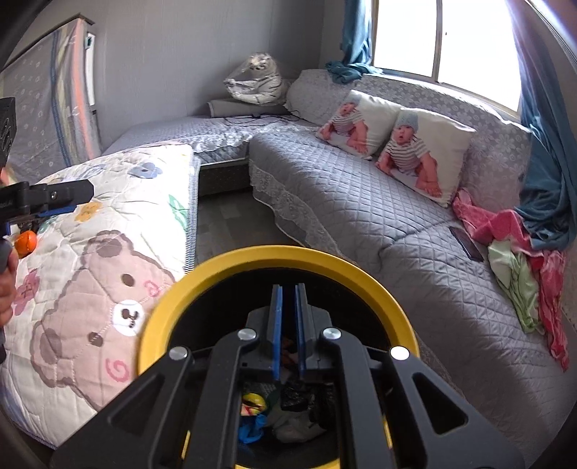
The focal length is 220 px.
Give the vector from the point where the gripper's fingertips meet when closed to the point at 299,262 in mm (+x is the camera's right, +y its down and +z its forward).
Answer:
(12, -3, 137)

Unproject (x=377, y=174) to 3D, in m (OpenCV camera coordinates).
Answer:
(0.359, -0.243, 0.824)

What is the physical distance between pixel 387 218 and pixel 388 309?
0.378m

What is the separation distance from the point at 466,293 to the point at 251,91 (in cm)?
196.6

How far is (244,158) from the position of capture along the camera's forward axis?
119.9cm

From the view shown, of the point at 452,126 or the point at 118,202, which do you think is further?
the point at 452,126

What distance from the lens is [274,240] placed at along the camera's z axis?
107.4cm

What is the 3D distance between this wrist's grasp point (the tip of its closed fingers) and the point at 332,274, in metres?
0.138

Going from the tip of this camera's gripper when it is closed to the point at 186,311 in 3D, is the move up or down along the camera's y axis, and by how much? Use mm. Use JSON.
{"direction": "down", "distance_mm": 48}

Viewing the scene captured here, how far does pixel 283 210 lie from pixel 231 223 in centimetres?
43.6

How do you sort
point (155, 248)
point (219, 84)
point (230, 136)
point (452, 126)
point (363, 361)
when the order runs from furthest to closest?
1. point (219, 84)
2. point (230, 136)
3. point (452, 126)
4. point (155, 248)
5. point (363, 361)

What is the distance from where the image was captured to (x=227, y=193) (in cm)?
138.9

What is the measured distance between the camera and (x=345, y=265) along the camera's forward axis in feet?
0.844

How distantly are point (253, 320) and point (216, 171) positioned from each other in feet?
4.070

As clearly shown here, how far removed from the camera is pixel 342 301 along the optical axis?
25.7cm

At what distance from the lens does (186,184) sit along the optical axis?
43.8 centimetres

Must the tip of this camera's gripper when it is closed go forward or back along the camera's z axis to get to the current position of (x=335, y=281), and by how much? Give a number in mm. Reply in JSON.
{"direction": "forward", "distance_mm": 128}

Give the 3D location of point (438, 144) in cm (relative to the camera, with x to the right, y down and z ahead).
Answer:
(58.3, -34.8, 66.7)

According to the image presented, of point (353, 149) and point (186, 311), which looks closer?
point (186, 311)

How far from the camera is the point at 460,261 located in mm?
418

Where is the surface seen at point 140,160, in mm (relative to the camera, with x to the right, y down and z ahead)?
(-342, -170, 408)

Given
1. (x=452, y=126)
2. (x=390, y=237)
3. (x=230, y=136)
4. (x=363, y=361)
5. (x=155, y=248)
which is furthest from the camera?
(x=230, y=136)

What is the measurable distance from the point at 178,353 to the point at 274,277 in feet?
0.691

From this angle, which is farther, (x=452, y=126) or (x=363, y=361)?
(x=452, y=126)

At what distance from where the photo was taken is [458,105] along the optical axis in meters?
0.674

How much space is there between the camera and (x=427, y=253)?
0.435 m

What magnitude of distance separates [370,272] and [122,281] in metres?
0.499
